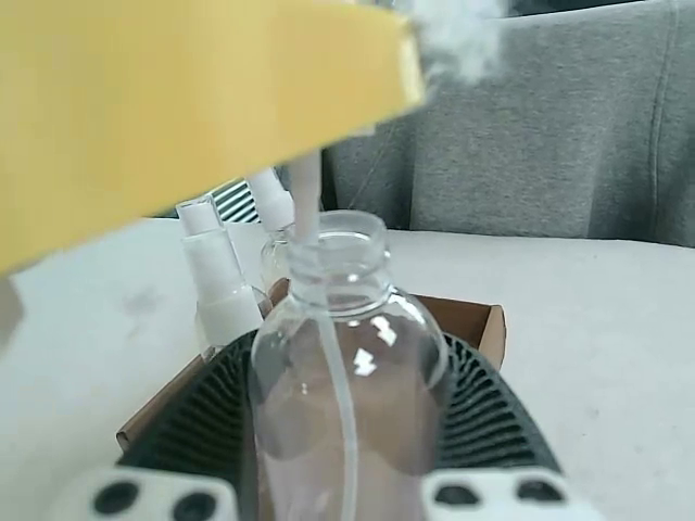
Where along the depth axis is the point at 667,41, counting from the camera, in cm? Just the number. 38.7
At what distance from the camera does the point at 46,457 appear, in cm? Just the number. 28.5
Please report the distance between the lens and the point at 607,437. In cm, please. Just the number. 25.3
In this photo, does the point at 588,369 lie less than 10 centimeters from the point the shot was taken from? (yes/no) No.
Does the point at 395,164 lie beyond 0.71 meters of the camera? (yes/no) No.
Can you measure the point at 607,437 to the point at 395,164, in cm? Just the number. 32.7
